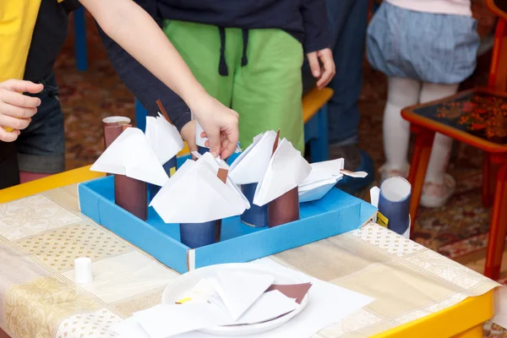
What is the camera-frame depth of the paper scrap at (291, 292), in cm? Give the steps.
Edges: (266, 291), (309, 288)
Actual span parallel to the image plane ≈ 5.9 cm
Span in pixels = √((309 − 266)² + (291 − 288)²) = 43 px
Focal length ≈ 1470 px
Distance = focal length × actual span ÷ span in pixels = 1470 × 5.9 ÷ 43 = 201.7 cm
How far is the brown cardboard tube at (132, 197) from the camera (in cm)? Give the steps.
Edges: (114, 174), (145, 220)
Actual span parallel to the image plane ≈ 8.4 cm
Span in pixels = √((145 − 114)² + (220 − 174)²) = 55 px
Distance = focal length × actual span ÷ span in pixels = 1470 × 8.4 ÷ 55 = 224.5 cm
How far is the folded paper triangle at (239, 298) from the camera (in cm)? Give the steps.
Edges: (273, 277), (232, 320)
Actual span parallel to the image plane ≈ 8.0 cm
Span in pixels = √((273 − 232)² + (320 − 277)²) = 59 px
Distance = focal length × actual span ÷ span in pixels = 1470 × 8.0 ÷ 59 = 199.3 cm
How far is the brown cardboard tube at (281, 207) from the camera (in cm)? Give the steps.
Edges: (297, 187), (269, 227)
Actual span parallel to the image plane ≈ 7.3 cm
Span in pixels = √((297 − 269)² + (227 − 187)²) = 49 px
Distance = focal length × actual span ÷ span in pixels = 1470 × 7.3 ÷ 49 = 219.0 cm
